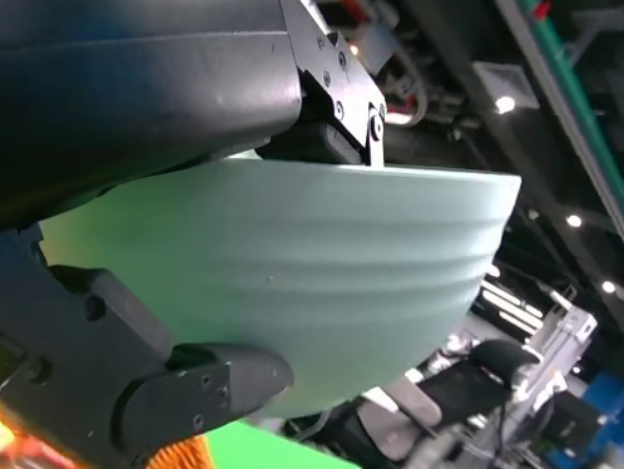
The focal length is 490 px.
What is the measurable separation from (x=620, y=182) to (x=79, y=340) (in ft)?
14.643

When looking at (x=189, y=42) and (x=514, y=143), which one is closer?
(x=189, y=42)

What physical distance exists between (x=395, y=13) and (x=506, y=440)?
3.373 meters

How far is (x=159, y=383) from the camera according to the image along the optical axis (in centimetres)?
10.9

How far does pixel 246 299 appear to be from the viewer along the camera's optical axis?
149mm

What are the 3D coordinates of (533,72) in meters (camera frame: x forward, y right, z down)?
(3.487, 1.557, -1.142)

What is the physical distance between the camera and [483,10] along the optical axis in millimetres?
3651

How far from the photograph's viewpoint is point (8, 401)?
86mm

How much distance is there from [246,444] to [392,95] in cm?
487.1

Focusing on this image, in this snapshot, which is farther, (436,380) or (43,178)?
(436,380)

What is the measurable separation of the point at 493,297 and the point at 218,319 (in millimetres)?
6075

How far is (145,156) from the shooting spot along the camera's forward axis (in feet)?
0.279

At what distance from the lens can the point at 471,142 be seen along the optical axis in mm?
4631

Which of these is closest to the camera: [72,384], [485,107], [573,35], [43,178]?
[43,178]

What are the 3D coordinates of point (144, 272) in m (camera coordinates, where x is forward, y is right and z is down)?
(0.143, -0.049, 0.011)

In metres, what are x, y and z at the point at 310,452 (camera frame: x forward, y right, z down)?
(0.757, -0.003, 0.342)

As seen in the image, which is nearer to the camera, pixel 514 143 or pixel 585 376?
pixel 514 143

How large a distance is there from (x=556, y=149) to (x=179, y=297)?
473.7cm

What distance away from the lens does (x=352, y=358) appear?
0.551ft

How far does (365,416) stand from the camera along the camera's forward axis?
173.5 centimetres

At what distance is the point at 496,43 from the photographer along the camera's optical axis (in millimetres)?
3799

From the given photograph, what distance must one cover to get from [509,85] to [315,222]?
4.021 m

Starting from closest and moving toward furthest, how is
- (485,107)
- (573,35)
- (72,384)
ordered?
(72,384), (573,35), (485,107)
